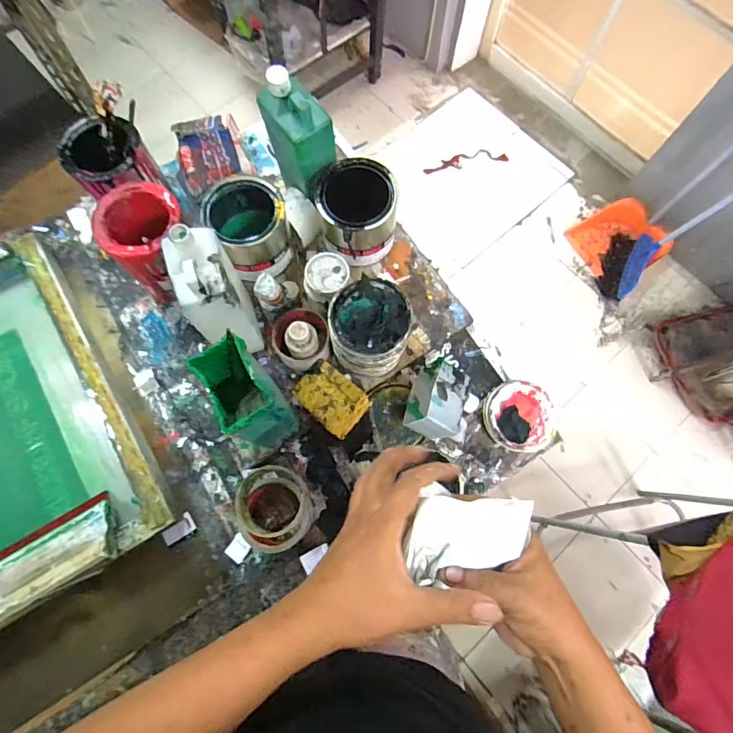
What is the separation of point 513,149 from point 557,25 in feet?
1.46

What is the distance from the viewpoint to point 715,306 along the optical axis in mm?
1505

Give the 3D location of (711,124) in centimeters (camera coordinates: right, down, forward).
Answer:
(103.3, -72.3, 129.8)

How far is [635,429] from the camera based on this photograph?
1475mm

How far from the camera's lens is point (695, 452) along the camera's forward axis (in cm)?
138.1

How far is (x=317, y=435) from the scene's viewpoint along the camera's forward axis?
62.5 centimetres

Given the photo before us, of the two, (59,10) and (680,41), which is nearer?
(680,41)

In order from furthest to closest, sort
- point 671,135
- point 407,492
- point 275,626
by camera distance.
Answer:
point 671,135
point 407,492
point 275,626

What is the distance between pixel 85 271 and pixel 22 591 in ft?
1.49

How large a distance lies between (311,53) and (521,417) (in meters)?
1.66

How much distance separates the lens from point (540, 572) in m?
0.34

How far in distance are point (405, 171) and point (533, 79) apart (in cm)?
68.3

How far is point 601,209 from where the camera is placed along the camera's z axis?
168.8 centimetres

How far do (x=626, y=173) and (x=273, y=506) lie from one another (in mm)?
1761

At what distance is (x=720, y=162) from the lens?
129.2cm

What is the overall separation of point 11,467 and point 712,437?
177.4 centimetres

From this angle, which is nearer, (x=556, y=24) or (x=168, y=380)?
(x=168, y=380)

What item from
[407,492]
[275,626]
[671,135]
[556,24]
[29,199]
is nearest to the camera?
[275,626]

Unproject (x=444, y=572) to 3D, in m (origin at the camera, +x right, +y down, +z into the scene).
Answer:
(0.058, 0.154, 0.324)

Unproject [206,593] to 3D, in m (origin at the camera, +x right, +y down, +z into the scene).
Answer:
(-0.216, 0.306, 0.585)

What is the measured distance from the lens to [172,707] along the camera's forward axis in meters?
0.28

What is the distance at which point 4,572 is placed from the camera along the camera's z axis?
1.791ft
